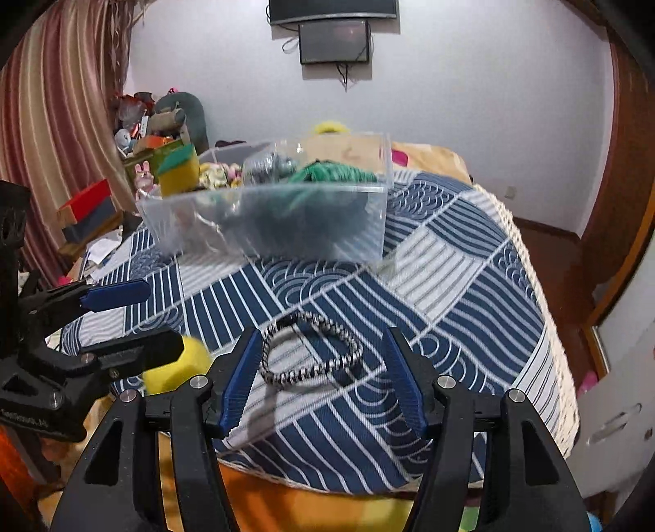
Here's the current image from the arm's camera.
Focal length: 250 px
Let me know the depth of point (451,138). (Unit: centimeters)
about 125.0 centimeters
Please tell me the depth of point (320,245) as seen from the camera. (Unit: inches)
about 8.2 inches
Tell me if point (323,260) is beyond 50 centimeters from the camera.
no
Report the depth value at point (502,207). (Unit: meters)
about 0.250 meters
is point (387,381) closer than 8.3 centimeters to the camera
no
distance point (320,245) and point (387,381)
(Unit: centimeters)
about 11.9 centimeters
